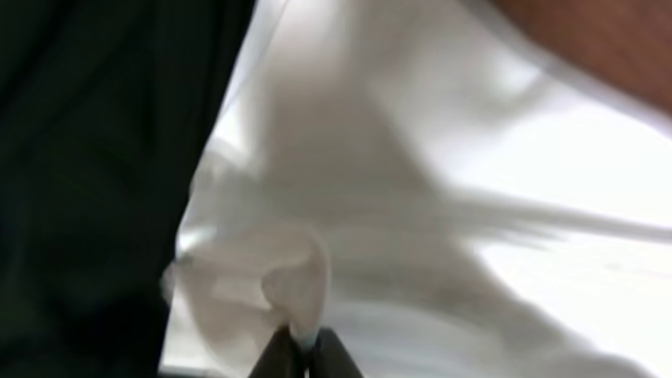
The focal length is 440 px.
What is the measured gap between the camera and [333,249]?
210 millimetres

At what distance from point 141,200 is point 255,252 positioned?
5.4cm

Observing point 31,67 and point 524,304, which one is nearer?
point 31,67

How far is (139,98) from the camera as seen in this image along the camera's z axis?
172 mm

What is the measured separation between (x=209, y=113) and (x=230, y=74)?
1.9 centimetres

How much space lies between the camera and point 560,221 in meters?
0.224

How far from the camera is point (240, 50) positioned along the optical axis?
183 mm

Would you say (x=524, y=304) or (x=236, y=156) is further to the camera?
(x=524, y=304)

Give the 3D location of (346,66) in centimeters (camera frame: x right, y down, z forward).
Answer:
(0.4, -5.6, 20.0)

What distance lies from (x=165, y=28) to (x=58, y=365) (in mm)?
145

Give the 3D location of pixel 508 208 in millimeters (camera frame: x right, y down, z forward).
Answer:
(84, 10, 219)

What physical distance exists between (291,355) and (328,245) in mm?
128

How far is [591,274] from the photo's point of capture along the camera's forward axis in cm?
23.2

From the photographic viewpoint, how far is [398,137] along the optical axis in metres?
0.207

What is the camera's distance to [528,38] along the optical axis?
21.8cm

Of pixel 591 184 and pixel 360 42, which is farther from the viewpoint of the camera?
pixel 591 184

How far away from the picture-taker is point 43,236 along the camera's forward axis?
172 millimetres
